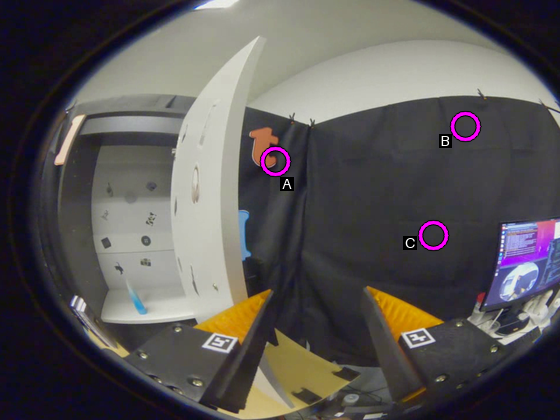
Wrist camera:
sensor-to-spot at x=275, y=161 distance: 81.7 cm
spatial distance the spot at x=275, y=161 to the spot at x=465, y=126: 79.1 cm
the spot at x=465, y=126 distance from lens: 35.5 cm
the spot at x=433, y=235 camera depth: 45.9 cm
